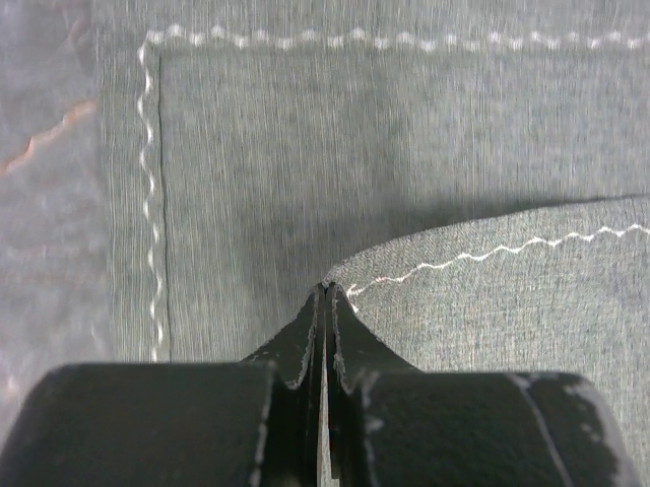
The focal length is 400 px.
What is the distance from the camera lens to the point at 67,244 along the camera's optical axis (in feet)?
0.563

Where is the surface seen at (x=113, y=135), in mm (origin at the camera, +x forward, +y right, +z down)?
(170, -94, -47)

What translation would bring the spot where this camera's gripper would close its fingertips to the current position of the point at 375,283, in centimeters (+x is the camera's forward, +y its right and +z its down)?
(4.0, 2.3, 0.0)

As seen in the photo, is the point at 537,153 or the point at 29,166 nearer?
the point at 29,166

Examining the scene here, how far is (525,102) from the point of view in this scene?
20.0cm

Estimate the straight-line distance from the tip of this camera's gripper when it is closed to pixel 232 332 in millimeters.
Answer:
62

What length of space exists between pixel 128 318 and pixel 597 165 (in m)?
0.248

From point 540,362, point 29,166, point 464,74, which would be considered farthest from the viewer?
point 540,362

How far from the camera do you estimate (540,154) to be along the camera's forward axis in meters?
0.205

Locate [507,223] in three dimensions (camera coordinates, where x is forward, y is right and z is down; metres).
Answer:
(0.196, 0.087, -0.011)

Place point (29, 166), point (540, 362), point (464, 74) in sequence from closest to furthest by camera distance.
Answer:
point (29, 166) → point (464, 74) → point (540, 362)

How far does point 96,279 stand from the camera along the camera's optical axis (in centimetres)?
17.5

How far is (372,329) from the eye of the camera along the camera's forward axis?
19.4 centimetres

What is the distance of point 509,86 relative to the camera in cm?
19.7

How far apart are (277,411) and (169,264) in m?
0.154

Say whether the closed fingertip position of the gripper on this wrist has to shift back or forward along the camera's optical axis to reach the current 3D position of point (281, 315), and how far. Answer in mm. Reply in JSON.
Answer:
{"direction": "forward", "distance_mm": 40}

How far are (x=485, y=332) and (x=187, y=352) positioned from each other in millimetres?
149

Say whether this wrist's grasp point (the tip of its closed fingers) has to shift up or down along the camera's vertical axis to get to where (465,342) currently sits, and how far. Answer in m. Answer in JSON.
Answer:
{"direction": "down", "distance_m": 0.032}

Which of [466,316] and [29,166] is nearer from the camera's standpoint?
[29,166]

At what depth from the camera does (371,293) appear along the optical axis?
0.622ft

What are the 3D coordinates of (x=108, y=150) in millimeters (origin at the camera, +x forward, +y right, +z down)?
(170, -96, -41)

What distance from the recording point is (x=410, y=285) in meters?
0.196

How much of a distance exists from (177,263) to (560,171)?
0.198 meters

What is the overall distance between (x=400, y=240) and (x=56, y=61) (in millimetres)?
166

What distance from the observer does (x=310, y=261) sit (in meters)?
0.190

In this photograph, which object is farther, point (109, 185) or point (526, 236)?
point (526, 236)

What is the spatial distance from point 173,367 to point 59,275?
0.173 m
